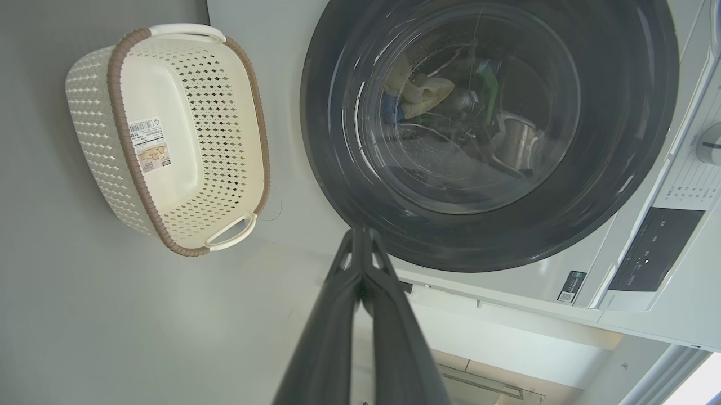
What depth does the camera see the point at column 408, row 248 at? Answer in inches. Reply in plain English.
I'd say 18.5 inches.
Guess how far the point at column 354, row 214 is from the lens. Answer in inches. Reply in plain English.
Maybe 18.6 inches.
dist the point at column 408, row 248 to the point at column 354, row 214? Answer in inches. Reply in plain English.
Straight line: 4.3 inches.
